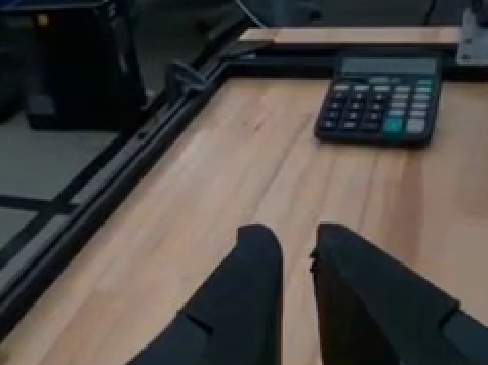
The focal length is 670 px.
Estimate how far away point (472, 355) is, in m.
0.063
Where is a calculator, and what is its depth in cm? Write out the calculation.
Location: (382, 95)
Edge pixels: (324, 100), (437, 100)
Span in the image = 437 - 324 = 113 px
Physical span ≈ 11.6 cm
Depth = focal length × physical span / span in the image = 670 × 11.6 / 113 = 68.8 cm
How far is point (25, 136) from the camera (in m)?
2.797
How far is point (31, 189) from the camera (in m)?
2.400
